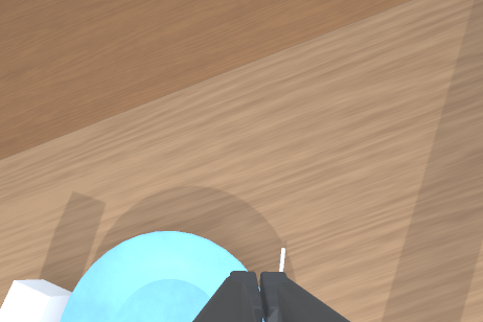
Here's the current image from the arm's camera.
The gripper's vertical error to the plate at (139, 313), expressed in its own frame, is 0.16 meters down.
The lateral shift required before the jaws line up with pixel (281, 211) is 0.05 meters to the right.
Straight-line range from the fingertips to the block at (31, 311): 0.34 meters.
Right now, the driver bit at (282, 259) is 0.28 meters from the gripper tips.
